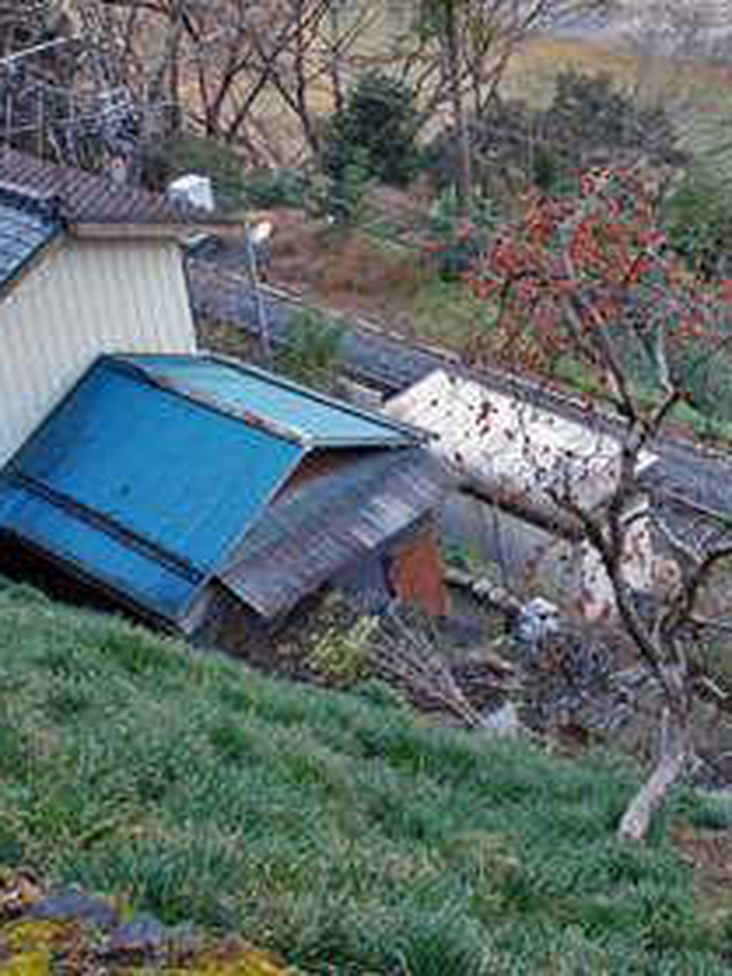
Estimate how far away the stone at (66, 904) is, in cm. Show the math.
Edge pixels: (34, 900), (113, 916)
Physical size ≈ 25.3 cm
Size in the image = √((113 − 34)² + (916 − 900)²) = 81 px
Focal length ≈ 1040 px
Distance = focal length × physical size / size in the image = 1040 × 25.3 / 81 = 324.8 cm
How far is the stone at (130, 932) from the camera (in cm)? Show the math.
Edge pixels: (103, 940), (167, 936)
Physical size ≈ 19.5 cm
Size in the image = √((167 − 103)² + (940 − 936)²) = 64 px
Distance = focal length × physical size / size in the image = 1040 × 19.5 / 64 = 316.9 cm
